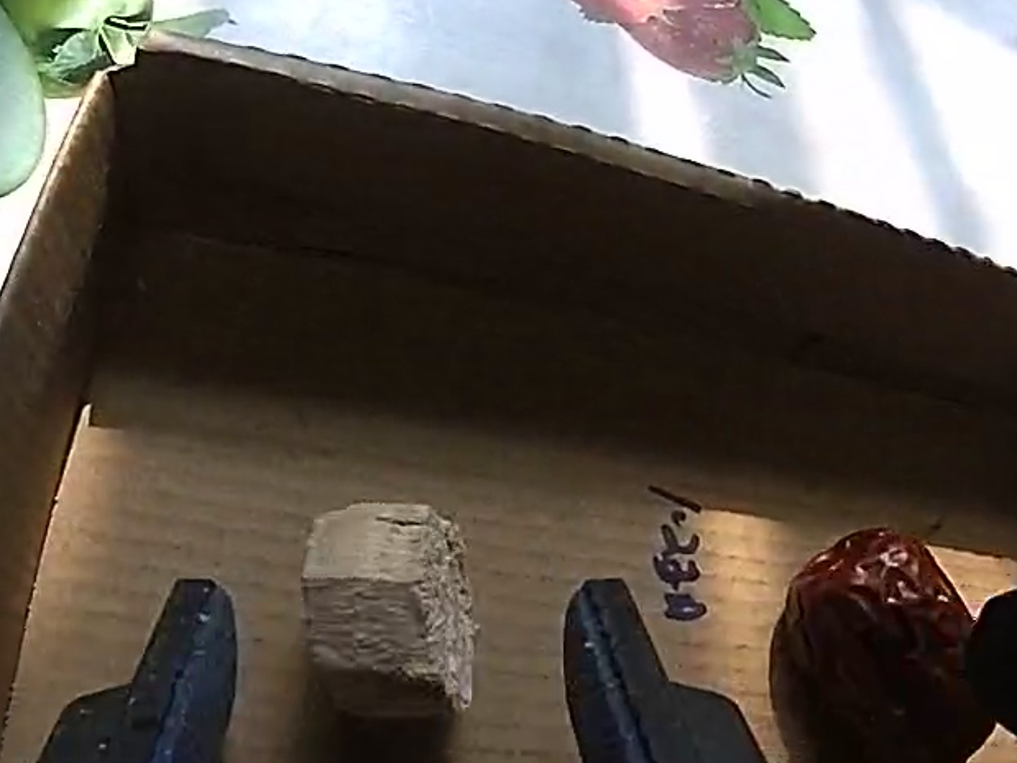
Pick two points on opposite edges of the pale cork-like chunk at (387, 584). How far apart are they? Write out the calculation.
Physical size ≈ 2.8 cm
Opposite edges: (385, 504), (393, 718)
Size in pixels = √((393 − 385)² + (718 − 504)²) = 214 px
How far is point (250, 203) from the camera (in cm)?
16.0
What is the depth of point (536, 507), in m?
0.156
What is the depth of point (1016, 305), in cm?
16.6
